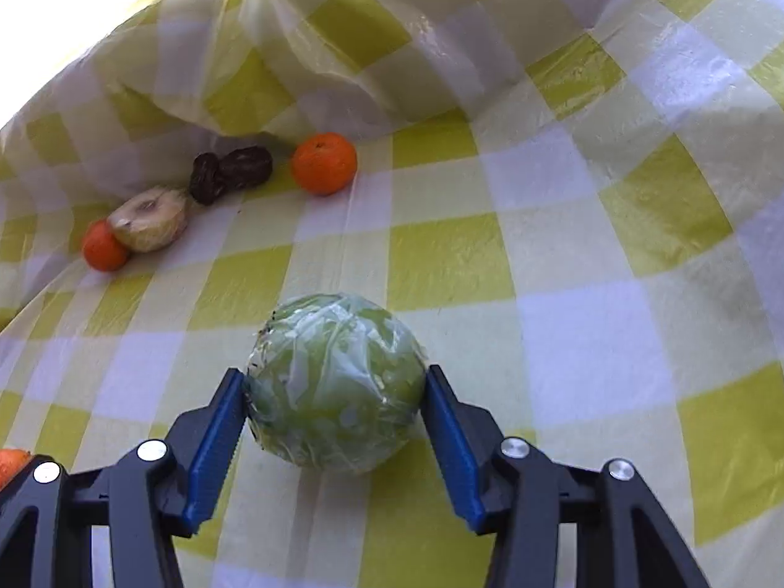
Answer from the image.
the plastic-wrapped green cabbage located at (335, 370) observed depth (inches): 4
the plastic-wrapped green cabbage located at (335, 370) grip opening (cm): 5
